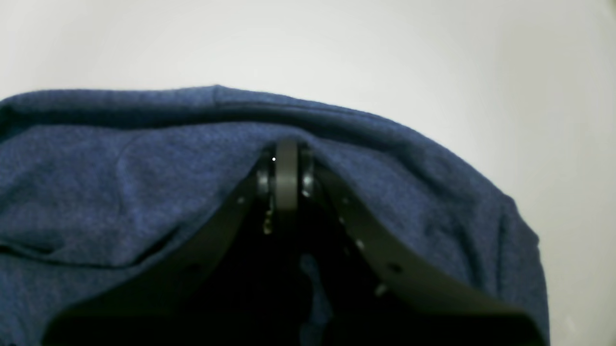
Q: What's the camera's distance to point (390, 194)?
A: 11.0 centimeters
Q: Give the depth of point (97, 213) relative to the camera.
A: 10.0 centimeters
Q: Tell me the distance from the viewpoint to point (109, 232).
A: 9.9 centimeters
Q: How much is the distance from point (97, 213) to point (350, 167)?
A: 10.0 centimeters
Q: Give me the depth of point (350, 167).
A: 11.0 centimeters
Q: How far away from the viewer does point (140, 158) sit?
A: 10.3 centimeters
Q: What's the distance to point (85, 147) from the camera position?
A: 10.3 centimeters
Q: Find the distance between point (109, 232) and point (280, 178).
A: 6.8 centimeters
